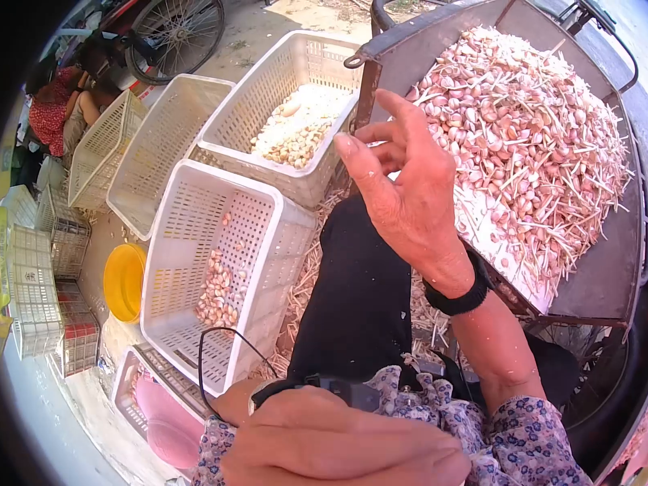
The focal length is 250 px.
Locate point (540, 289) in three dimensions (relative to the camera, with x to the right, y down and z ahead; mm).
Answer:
(488, 103, 398)

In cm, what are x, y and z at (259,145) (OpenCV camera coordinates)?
(-23.3, -34.0, 80.6)

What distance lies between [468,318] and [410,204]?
0.115 metres

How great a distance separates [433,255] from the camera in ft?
0.505

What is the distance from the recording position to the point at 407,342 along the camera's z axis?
0.363 m

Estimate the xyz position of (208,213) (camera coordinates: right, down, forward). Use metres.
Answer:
(-0.386, -0.100, 0.761)

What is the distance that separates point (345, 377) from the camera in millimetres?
372

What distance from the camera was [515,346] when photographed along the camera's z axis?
175 millimetres

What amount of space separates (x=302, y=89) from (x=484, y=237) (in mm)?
884

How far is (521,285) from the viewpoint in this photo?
406 millimetres

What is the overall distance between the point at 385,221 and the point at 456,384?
1.260ft

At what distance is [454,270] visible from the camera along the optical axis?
159 mm

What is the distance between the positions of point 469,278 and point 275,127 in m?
0.813

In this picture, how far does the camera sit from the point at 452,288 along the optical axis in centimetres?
16.3

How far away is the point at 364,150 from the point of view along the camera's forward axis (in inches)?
5.97

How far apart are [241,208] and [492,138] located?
0.764 metres

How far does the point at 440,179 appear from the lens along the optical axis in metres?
0.135

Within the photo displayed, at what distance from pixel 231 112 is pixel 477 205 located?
693 millimetres
